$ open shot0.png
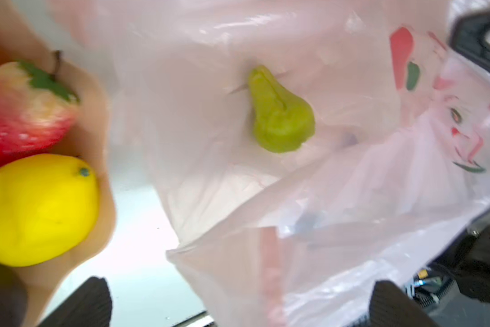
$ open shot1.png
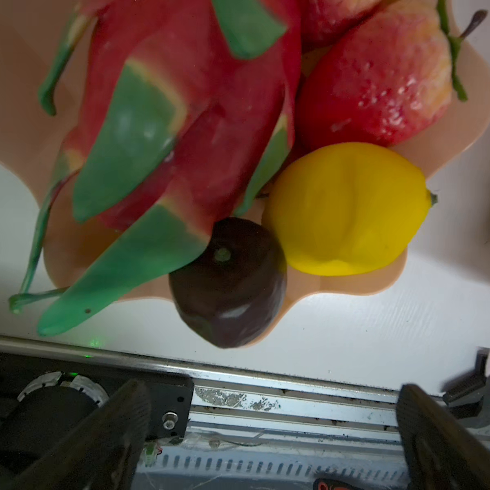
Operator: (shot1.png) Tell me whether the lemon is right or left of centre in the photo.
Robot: right
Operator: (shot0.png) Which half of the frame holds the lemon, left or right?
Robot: left
